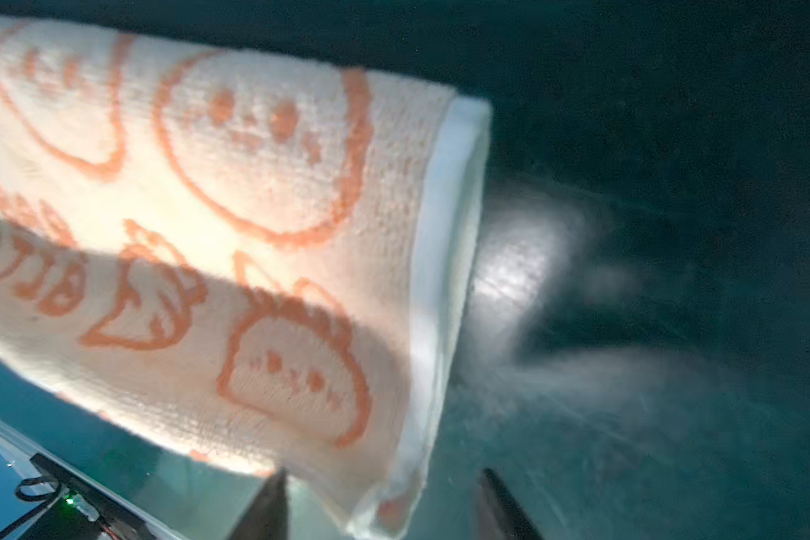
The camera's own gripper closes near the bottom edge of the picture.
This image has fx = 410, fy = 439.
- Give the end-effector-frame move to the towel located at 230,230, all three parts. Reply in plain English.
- Travel 3.1 centimetres to the left, 5.3 centimetres up and 2.7 centimetres forward.
